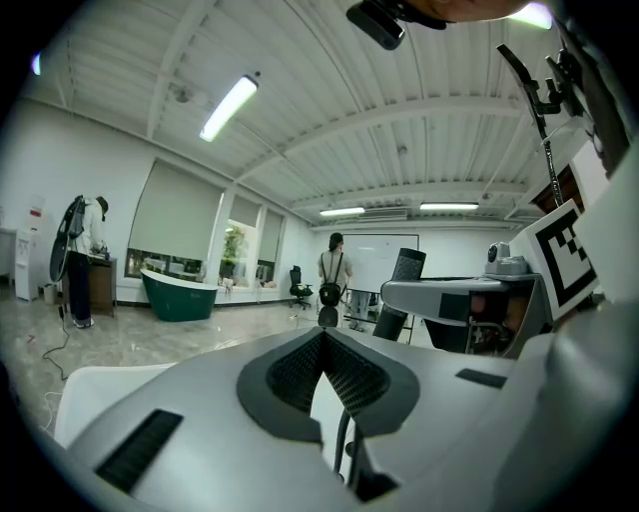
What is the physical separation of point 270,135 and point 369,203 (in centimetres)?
268.9

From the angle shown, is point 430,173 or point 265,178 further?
point 265,178

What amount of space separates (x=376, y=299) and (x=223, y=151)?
4625 mm

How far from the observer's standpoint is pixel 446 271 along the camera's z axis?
3115 mm

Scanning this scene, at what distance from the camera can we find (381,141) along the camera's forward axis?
1744mm

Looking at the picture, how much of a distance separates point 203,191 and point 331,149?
2.564 meters

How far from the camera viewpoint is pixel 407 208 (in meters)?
3.393

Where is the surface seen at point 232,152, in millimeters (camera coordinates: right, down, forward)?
(-1584, -1778, 2149)

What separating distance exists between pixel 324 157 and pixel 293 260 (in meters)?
3.048

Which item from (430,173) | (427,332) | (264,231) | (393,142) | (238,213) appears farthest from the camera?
(264,231)

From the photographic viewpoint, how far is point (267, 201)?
3694mm

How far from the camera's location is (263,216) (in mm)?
3639

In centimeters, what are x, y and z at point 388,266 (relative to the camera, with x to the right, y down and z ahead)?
(97.0, 19.5, 207.5)

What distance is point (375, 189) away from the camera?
289.8 cm

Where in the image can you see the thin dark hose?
[340,437]

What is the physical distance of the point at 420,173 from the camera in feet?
7.184

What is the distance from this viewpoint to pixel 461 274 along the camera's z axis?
2911mm

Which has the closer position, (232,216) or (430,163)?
(430,163)
